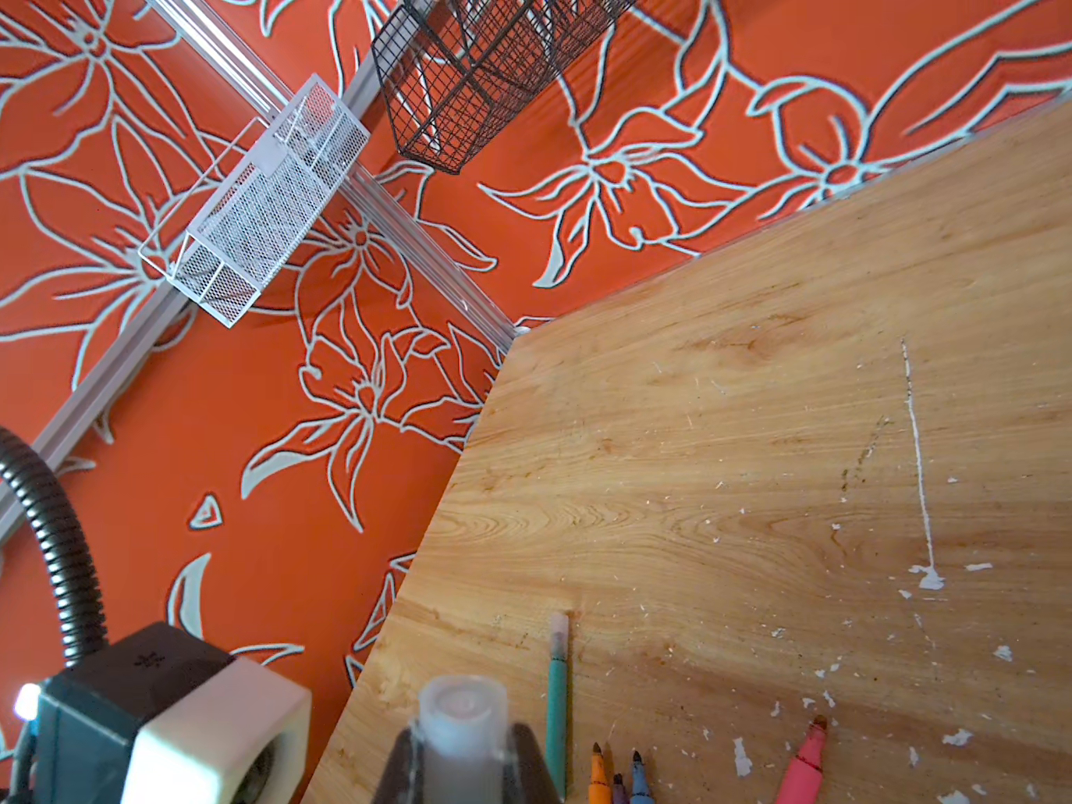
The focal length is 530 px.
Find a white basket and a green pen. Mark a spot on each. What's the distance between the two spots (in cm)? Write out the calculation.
White basket: at (245, 232), depth ≈ 55.6 cm
Green pen: at (557, 619), depth ≈ 46.8 cm
Gap across the image ≈ 47.6 cm
Depth gap = 55.6 − 46.8 = 8.8 cm
Straight-line distance = √(gap across the image² + depth gap²) = √(47.6² + 8.8²) = 48.4 cm
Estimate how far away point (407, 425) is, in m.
0.805
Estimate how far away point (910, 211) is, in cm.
42.8
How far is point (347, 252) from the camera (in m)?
0.777
